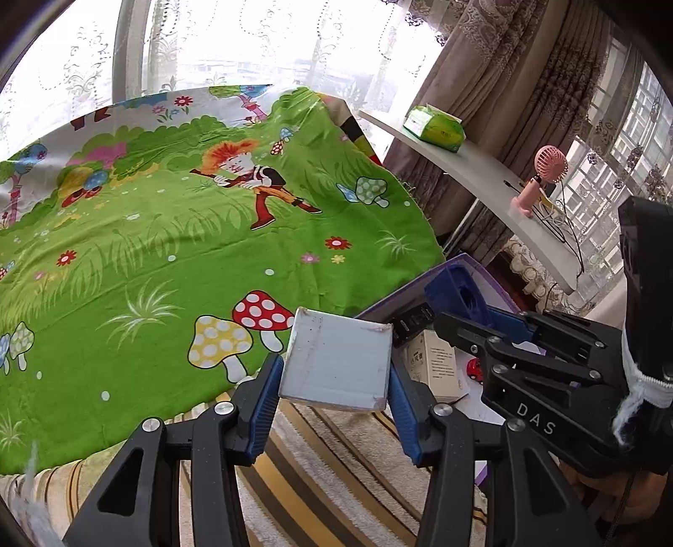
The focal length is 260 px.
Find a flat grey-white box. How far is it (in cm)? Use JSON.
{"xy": [337, 362], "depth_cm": 10.3}
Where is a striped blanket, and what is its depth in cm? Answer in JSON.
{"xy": [337, 459], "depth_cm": 12.7}
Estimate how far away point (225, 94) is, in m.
0.45
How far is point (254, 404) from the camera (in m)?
0.08
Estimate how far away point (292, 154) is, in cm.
40.5
